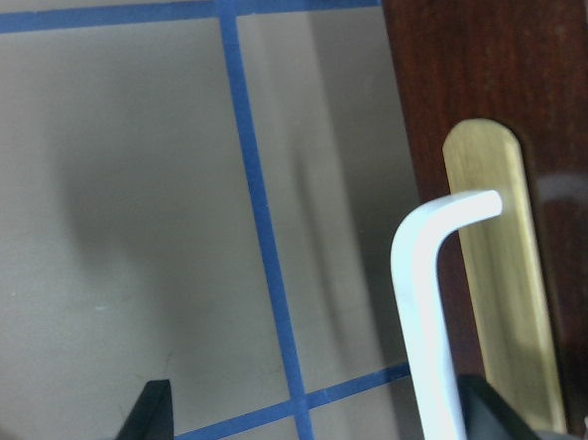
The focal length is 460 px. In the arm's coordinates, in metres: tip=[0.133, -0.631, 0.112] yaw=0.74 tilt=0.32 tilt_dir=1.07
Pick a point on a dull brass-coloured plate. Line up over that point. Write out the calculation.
Dull brass-coloured plate: pixel (499, 281)
Spot straight below the gripper: (238, 319)
Offset right in the image ~ 0.056 m
Offset up in the image ~ 0.037 m
Image right, in the arm's axes = (cos(yaw), sin(yaw)) = (cos(0.74), sin(0.74)) = (0.738, 0.674)
Image up, in the arm's axes = (-sin(yaw), cos(yaw)) = (-0.674, 0.738)
Move = offset right * image right + offset up * image up = 0.056 * (0.738, 0.674) + 0.037 * (-0.674, 0.738) = (0.016, 0.065) m
Goal = tip + move = (0.133, -0.631) + (0.016, 0.065) = (0.149, -0.566) m
Distance to move = sqrt(0.016**2 + 0.065**2) = 0.067 m
Lined up already (within 0.02 m)? 0.067 >= 0.02, so no
